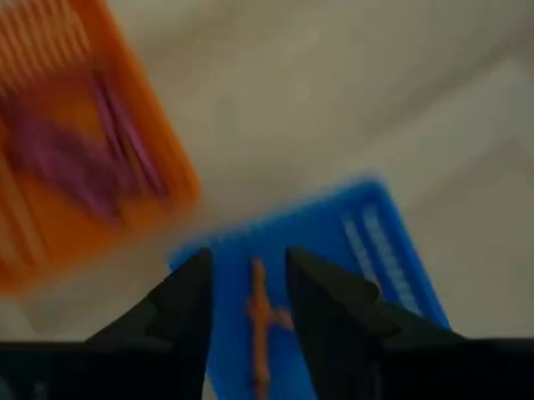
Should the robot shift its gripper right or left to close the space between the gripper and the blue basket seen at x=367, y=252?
right
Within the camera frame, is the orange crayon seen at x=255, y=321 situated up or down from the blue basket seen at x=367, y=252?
down
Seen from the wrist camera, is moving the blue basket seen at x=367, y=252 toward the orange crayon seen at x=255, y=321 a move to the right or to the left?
left
